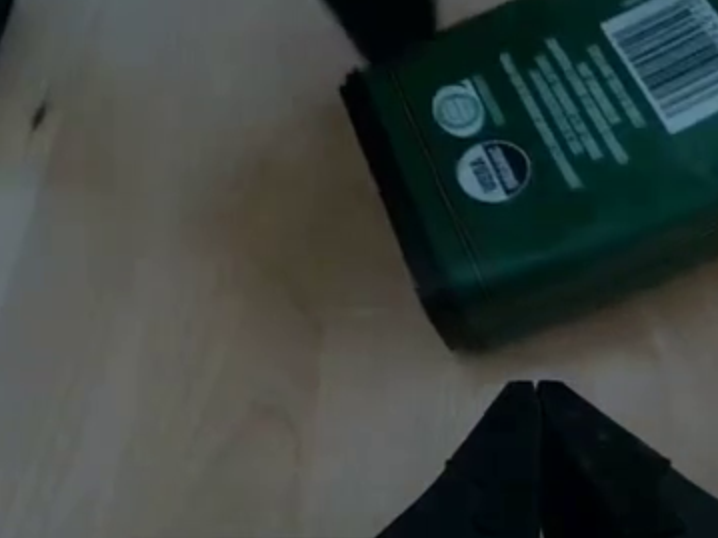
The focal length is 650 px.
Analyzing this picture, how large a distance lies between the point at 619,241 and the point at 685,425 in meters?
0.04

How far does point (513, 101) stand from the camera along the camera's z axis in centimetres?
12.0

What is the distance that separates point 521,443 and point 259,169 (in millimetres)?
113

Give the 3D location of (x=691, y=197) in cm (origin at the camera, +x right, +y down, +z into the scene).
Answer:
(5.6, -1.2, 10.2)

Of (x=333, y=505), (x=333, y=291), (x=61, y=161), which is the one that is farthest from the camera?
(x=61, y=161)

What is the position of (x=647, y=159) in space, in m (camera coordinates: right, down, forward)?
(0.050, -0.019, 0.106)

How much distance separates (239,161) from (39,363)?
0.07 m

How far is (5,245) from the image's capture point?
18.5cm

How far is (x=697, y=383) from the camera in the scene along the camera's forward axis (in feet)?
0.38

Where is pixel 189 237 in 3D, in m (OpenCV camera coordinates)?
(-0.040, -0.008, 0.168)

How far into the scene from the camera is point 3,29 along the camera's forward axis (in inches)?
8.78

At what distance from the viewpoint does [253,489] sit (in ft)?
0.45

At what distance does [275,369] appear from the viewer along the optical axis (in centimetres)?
14.5

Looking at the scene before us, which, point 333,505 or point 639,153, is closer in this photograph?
point 639,153

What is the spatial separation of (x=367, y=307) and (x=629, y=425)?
0.198 ft

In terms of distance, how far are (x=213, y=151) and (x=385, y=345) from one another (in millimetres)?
73

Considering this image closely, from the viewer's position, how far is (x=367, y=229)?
6.01 inches

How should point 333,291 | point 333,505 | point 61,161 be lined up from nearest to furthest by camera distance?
point 333,505 → point 333,291 → point 61,161

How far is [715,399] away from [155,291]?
0.416 ft

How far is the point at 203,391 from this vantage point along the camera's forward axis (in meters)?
0.15

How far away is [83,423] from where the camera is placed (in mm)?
155

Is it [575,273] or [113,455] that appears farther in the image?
[113,455]

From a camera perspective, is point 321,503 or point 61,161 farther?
point 61,161
